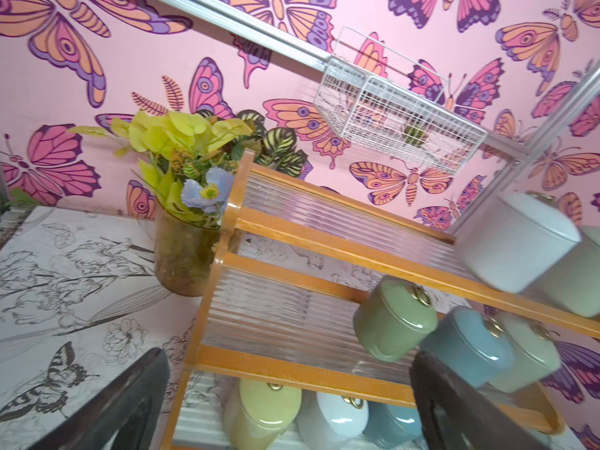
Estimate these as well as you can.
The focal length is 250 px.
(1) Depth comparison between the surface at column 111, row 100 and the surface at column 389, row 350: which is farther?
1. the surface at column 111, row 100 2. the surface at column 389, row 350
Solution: 1
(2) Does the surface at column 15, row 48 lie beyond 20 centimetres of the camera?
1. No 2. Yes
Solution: 2
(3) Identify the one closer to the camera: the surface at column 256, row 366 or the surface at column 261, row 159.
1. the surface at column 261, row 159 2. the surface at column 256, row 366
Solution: 2
